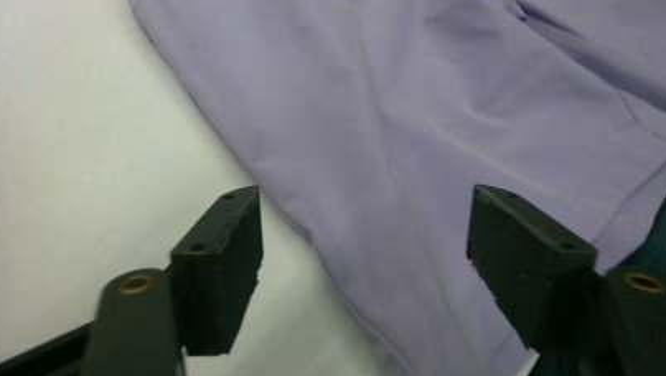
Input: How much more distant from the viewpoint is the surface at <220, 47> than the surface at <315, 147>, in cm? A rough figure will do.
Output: Approximately 3 cm.
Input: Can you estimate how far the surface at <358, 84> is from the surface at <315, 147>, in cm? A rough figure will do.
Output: Approximately 5 cm.
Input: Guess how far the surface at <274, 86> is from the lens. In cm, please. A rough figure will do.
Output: Approximately 20 cm.
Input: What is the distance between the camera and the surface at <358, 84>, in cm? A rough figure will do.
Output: Approximately 20 cm.
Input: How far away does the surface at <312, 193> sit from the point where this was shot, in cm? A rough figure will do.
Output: Approximately 17 cm.
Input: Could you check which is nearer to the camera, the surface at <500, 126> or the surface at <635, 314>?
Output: The surface at <635, 314>.
